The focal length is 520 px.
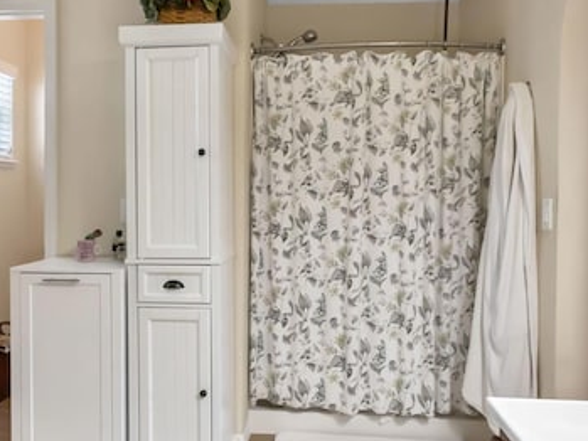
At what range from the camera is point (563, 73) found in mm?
1920

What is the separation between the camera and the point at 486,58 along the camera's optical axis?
247 cm

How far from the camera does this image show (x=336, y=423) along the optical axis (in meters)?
2.71

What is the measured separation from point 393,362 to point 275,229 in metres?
0.85

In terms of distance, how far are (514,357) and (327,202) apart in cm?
101

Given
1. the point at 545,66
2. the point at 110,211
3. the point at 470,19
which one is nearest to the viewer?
the point at 545,66

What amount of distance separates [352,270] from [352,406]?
26.1 inches

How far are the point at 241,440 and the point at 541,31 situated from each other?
2.20 metres

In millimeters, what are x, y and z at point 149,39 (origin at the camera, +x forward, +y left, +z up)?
(1990, 576, 719)

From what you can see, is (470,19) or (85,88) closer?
(85,88)

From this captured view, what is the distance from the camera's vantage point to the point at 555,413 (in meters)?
0.91

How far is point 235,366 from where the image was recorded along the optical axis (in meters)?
2.47

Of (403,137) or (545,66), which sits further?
(403,137)

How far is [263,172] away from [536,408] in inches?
71.7

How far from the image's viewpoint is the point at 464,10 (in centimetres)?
324

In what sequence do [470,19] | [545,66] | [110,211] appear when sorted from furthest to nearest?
[470,19], [110,211], [545,66]

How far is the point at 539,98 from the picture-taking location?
6.94 ft

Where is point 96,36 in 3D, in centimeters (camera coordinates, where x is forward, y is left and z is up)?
(236, 93, 87)

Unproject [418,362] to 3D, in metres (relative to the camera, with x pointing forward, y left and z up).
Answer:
(2.61, -0.59, -0.67)

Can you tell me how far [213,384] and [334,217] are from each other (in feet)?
3.07

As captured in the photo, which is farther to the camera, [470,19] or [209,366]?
[470,19]

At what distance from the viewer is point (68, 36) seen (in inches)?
93.0

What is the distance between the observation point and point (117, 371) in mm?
2109
